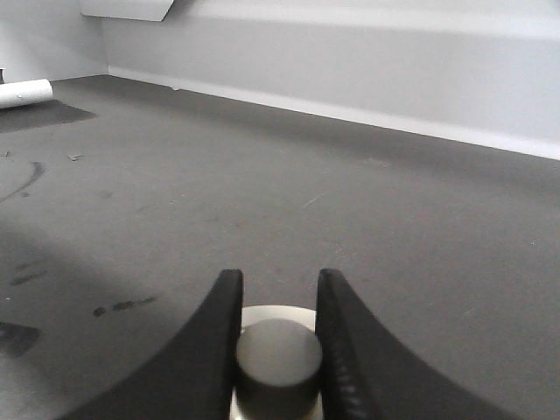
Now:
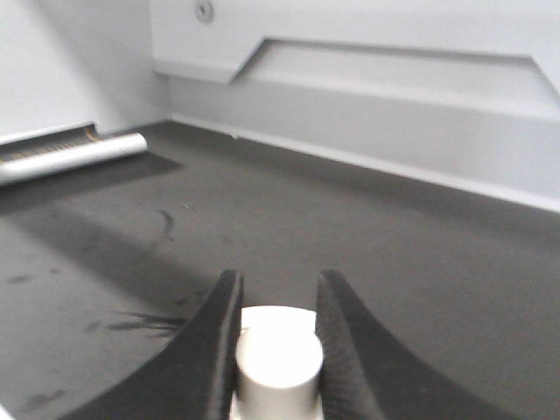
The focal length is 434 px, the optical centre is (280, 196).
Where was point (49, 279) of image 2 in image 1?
out of view
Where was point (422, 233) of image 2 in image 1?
[383, 185]
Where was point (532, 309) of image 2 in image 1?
[534, 283]
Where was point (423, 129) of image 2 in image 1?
[393, 62]
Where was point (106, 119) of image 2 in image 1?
[17, 66]
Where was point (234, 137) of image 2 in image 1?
[174, 89]
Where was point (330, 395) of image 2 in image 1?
on the gripper
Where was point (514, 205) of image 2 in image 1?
[507, 153]
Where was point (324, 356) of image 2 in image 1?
moved
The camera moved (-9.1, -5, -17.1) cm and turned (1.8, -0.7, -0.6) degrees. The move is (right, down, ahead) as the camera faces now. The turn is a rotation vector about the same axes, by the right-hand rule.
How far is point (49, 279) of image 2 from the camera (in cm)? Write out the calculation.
Match in image 1: out of view, so can't triangulate
Depth ≈ 50.3 cm
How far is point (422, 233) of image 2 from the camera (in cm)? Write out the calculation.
Match in image 1: (383, 185)
Lens distortion: small
Without the rotation = (383, 185) rotated by (-1.8, 0.7, 0.6) degrees = (389, 200)
Parallax in x = 389 - 422 = -33 px
Pixels from centre = 389 - 280 = 109 px
Depth = (focal length × move right - pixels from centre × move ahead) / parallax = (434 × (-9.1) - 109 × (-17.1)) / (-33) = (-3949.4 - (-1863.9)) / (-33) = -2085.5 / (-33) = 63.2 cm
